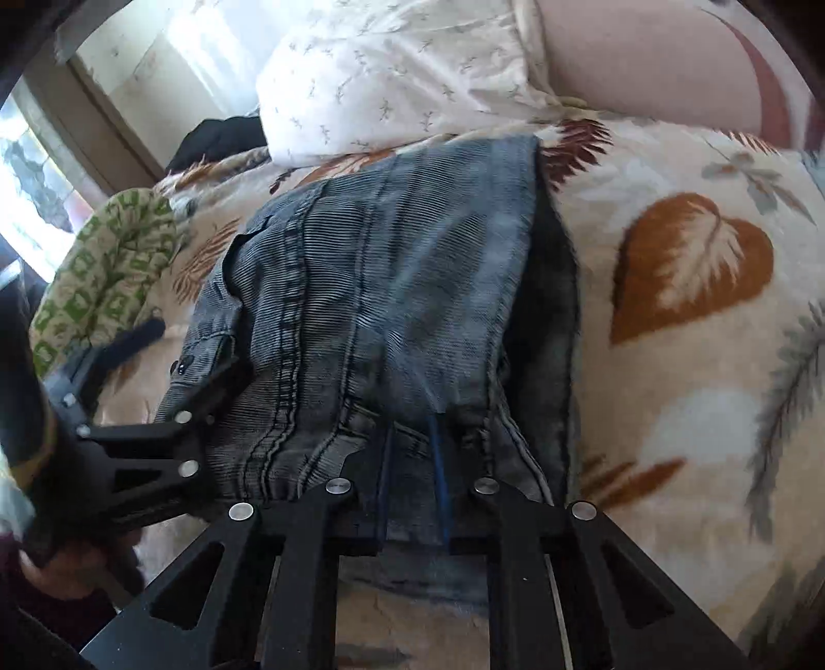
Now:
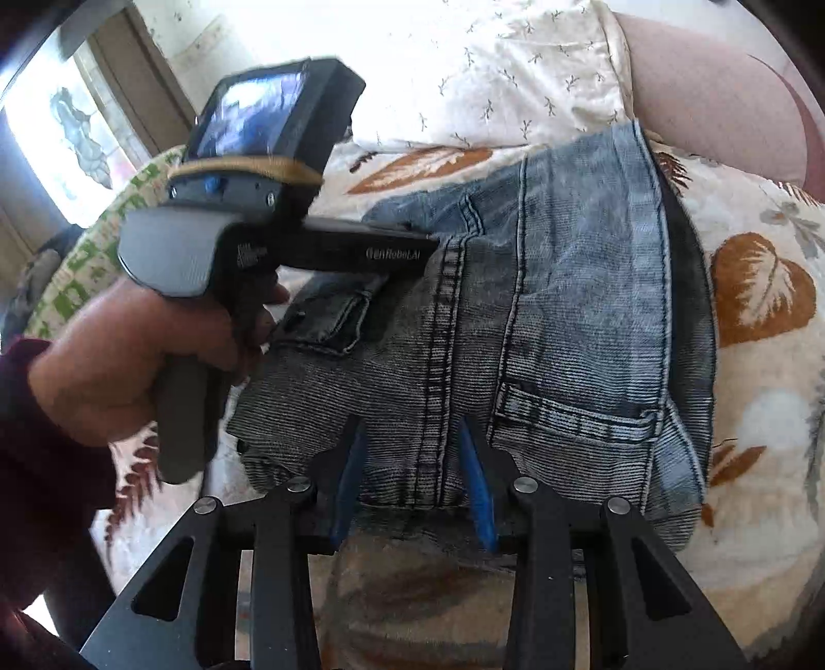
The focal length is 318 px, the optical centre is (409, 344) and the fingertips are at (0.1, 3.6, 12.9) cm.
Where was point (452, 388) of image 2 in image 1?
[299, 403]
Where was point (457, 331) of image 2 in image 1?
[302, 352]
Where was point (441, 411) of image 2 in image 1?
[288, 422]
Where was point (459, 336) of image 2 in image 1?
[305, 357]
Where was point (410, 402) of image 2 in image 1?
[262, 414]
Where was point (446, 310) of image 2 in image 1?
[290, 334]
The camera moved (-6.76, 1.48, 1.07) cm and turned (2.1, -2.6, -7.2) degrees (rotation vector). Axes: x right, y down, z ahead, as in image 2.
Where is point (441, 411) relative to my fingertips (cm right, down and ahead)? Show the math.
Match in image 1: (288, 422)
Lens distortion: too large to triangulate
Depth by eye ≈ 11.8 cm
Right of the camera = (x - centre x) * depth / focal length = (441 - 409) * 11.8 / 318 = 1.2 cm
Down from the camera = (y - centre y) * depth / focal length = (411 - 344) * 11.8 / 318 = 2.5 cm
From the fingertips = (right, down, depth) - fingertips = (1.2, 2.5, 11.8) - (0.1, 3.6, 12.9) = (1.1, -1.1, -1.1) cm
Is that point where the fingertips would close? maybe
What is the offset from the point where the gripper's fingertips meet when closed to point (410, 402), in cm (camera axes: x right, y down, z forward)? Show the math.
Match in image 1: (262, 414)
Lens distortion: too large to triangulate
Depth by eye ≈ 12.0 cm
Right of the camera = (x - centre x) * depth / focal length = (410 - 409) * 12.0 / 318 = 0.0 cm
Down from the camera = (y - centre y) * depth / focal length = (402 - 344) * 12.0 / 318 = 2.2 cm
From the fingertips = (right, down, depth) - fingertips = (0.0, 2.2, 12.0) - (0.1, 3.6, 12.9) = (-0.1, -1.4, -0.9) cm
Is that point where the fingertips would close? maybe
